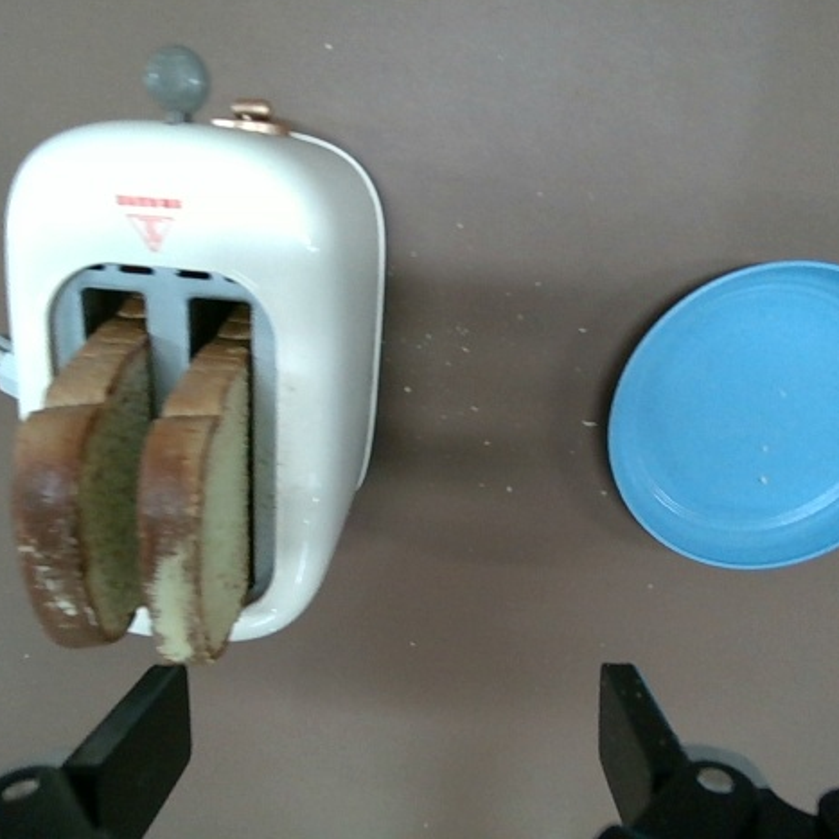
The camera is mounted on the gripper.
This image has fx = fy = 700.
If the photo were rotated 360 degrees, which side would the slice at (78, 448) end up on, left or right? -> Left.
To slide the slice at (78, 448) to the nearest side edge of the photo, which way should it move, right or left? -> Left.
